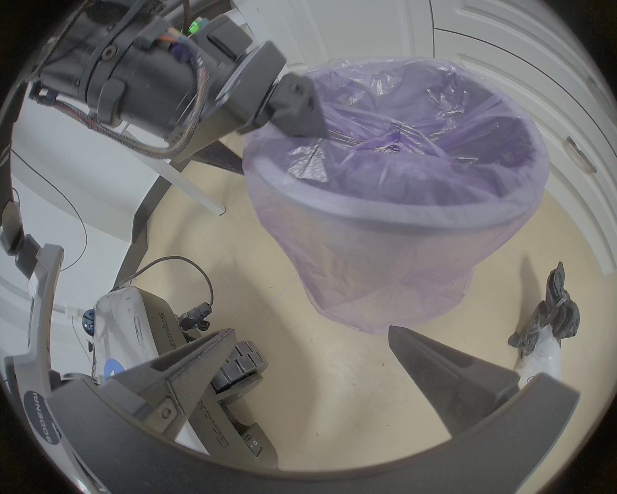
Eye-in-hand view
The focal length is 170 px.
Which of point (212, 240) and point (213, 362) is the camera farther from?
point (212, 240)
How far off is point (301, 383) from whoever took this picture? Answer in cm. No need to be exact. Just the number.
25
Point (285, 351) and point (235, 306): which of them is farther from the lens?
point (235, 306)
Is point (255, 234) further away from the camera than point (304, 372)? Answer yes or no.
yes
